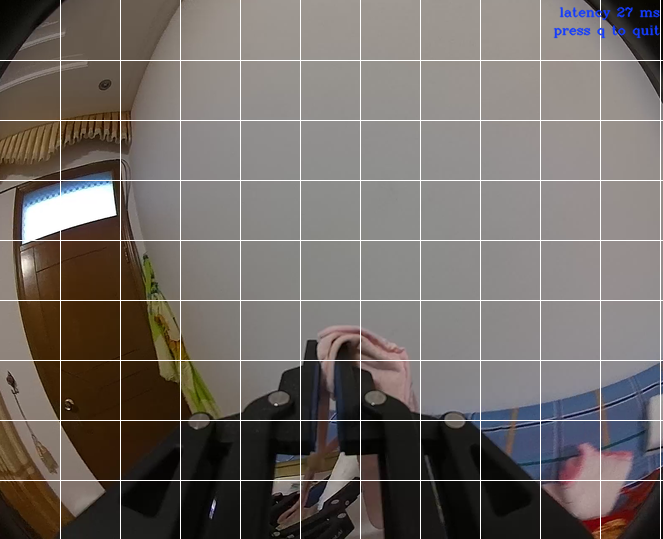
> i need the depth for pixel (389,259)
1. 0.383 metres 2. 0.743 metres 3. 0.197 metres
1. 0.383 metres
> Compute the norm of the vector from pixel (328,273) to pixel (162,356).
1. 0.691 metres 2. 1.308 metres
2. 1.308 metres
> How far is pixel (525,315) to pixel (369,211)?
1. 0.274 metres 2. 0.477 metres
1. 0.274 metres
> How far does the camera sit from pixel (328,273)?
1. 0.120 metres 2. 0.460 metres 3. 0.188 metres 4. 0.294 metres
2. 0.460 metres
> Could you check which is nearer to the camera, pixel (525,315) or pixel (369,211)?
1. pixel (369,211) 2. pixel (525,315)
2. pixel (525,315)
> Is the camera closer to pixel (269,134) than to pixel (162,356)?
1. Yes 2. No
1. Yes
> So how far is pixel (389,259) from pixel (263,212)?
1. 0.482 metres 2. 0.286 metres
2. 0.286 metres
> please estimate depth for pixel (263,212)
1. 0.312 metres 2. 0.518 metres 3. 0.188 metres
2. 0.518 metres
